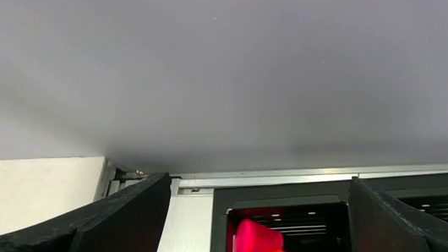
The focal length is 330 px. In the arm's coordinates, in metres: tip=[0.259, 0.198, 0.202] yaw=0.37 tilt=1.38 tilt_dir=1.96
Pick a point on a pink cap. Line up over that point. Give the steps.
Pink cap: pixel (256, 238)
Where the gripper would land: (273, 233)
Error right in the picture ≈ -0.010 m
Error up in the picture ≈ -0.007 m
Picture right, in the arm's axes = (cos(yaw), sin(yaw)) = (cos(0.37), sin(0.37)) = (0.932, 0.362)
Picture up, in the arm's axes = (-sin(yaw), cos(yaw)) = (-0.362, 0.932)
Move = error right × picture right + error up × picture up = -0.010 × (0.932, 0.362) + (-0.007) × (-0.362, 0.932) = (-0.007, -0.010) m
New position = tip + move = (0.259, 0.198) + (-0.007, -0.010) = (0.252, 0.188) m
Distance to move = √((-0.007)² + (-0.010)²) = 0.012 m
Lined up to begin with (within 0.02 m)? 0.012 < 0.02, so yes
